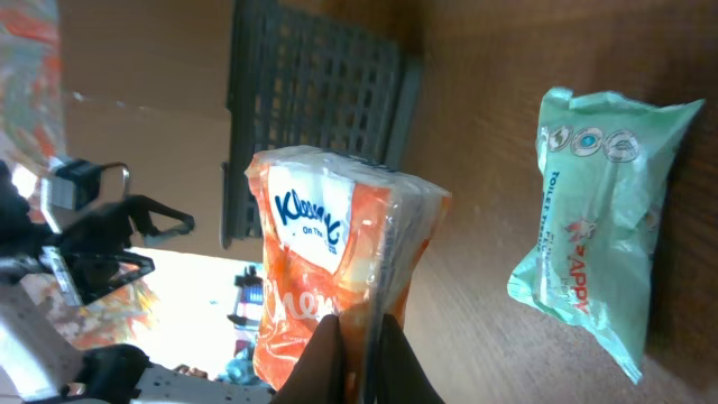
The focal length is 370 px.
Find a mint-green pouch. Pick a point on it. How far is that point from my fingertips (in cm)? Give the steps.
Where the fingertips would meet: at (355, 334), depth ≈ 9.5 cm
Mint-green pouch: at (609, 138), depth ≈ 15.4 cm
Forward = object depth − fingertip depth = 15.4 − 9.5 = 5.9 cm
Right of the fingertips ≈ 10.9 cm
Down from the fingertips ≈ -6.1 cm
Distance = √(forward² + right² + down²) = √(5.9² + 10.9² + (-6.1)²) = 13.8 cm
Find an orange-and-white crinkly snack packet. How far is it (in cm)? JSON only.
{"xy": [352, 213], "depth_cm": 8.7}
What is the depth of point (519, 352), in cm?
25.0
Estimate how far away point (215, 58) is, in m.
0.88
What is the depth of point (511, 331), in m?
0.26
